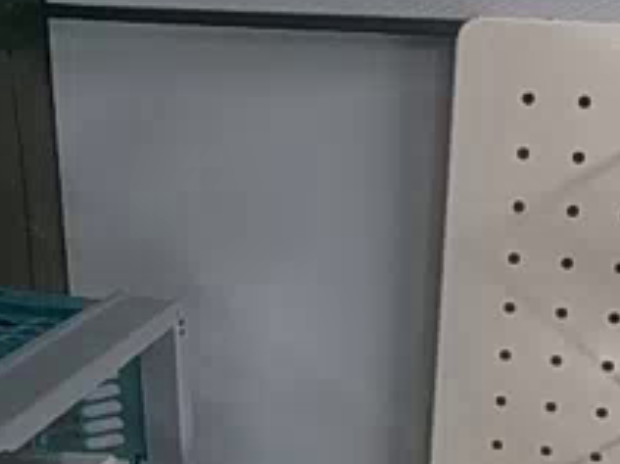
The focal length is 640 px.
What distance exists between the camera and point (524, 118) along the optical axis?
31.8 cm

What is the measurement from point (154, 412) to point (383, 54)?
22.2 cm

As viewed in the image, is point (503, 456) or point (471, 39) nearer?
point (471, 39)

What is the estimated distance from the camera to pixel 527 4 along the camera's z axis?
1.077ft

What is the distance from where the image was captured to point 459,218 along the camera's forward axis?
13.45 inches

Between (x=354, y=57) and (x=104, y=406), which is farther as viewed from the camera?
(x=354, y=57)

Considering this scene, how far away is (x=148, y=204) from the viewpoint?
432mm

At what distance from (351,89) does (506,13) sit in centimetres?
9.8

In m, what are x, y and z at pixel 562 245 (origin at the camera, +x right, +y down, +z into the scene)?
(0.136, 0.007, 0.327)

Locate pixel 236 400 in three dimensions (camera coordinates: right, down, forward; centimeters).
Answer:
(-4.7, 11.4, 44.8)

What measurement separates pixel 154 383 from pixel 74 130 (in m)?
0.197

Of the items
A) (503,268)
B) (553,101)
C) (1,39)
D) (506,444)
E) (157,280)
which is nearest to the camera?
(553,101)

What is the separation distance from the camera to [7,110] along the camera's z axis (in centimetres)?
40.6

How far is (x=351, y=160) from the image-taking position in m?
0.381

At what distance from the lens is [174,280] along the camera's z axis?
44.0 cm

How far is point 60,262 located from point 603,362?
35.1 centimetres

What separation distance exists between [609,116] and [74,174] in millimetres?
331

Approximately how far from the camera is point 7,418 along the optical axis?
0.208 m

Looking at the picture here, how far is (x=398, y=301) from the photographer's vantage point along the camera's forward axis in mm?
393

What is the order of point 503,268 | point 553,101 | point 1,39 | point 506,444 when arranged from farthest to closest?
point 1,39 → point 506,444 → point 503,268 → point 553,101

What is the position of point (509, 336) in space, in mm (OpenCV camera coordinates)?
(113, 59, 348)

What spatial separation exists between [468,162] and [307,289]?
13.7cm

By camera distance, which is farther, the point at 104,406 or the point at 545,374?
the point at 545,374
